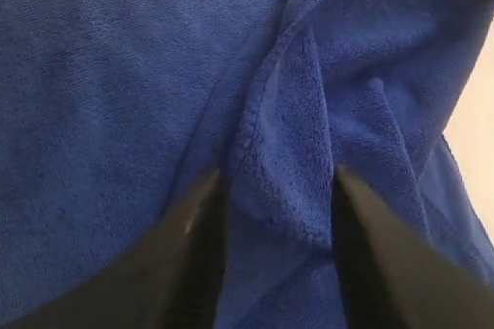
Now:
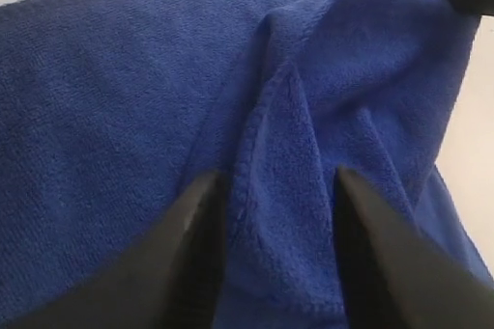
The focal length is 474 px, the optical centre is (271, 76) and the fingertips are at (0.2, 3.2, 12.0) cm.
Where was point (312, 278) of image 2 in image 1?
[308, 211]
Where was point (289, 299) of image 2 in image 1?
[286, 224]
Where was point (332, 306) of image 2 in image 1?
[325, 237]
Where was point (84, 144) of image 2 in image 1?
[118, 76]
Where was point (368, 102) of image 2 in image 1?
[382, 73]
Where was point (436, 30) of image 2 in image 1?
[455, 11]
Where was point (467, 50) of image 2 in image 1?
[484, 31]
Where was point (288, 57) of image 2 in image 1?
[302, 15]
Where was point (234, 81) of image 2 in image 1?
[254, 40]
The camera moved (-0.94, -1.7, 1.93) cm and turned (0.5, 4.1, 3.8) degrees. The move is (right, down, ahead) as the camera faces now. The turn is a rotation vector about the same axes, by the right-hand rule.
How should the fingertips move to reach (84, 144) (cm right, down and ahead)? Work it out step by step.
In image 1: (118, 76)
Lens distortion: small
Without the rotation = (118, 76) rotated by (-0.5, -4.1, -3.8) degrees = (80, 92)
Parallax in y = 92 − 144 = -52 px
Pixels from centre = 92 − 76 = 16 px
Depth = (focal length × move down − pixels from centre × move ahead) / parallax = (474 × (-1.7) − 16 × 1.93) / (-52) = (-805.8 − 30.88) / (-52) = -836.68 / (-52) = 16.1 cm
Right of the camera = (x − centre x) × depth / focal length = (84 − 271) × 16.1 / 474 = -6.4 cm
Down from the camera = (y − centre y) × depth / focal length = (144 − 76) × 16.1 / 474 = 2.3 cm
From the fingertips = (right, down, depth) − fingertips = (-6.4, 2.3, 16.1) − (0.2, 3.2, 12.0) = (-6.6, -0.9, 4.1) cm
Would the fingertips close on that exact spot? no
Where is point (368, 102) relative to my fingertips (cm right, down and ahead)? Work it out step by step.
In image 1: (382, 73)
Lens distortion: small
Without the rotation = (382, 73) rotated by (-0.5, -4.1, -3.8) degrees = (346, 71)
Parallax in y = 71 − 102 = -31 px
Pixels from centre = 71 − 76 = -5 px
Depth = (focal length × move down − pixels from centre × move ahead) / parallax = (474 × (-1.7) − (-5) × 1.93) / (-31) = (-805.8 − (-9.65)) / (-31) = -796.15 / (-31) = 25.7 cm
Right of the camera = (x − centre x) × depth / focal length = (368 − 271) × 25.7 / 474 = 5.3 cm
Down from the camera = (y − centre y) × depth / focal length = (102 − 76) × 25.7 / 474 = 1.4 cm
From the fingertips = (right, down, depth) − fingertips = (5.3, 1.4, 25.7) − (0.2, 3.2, 12.0) = (5.1, -1.8, 13.7) cm
Would the fingertips close on that exact spot? no
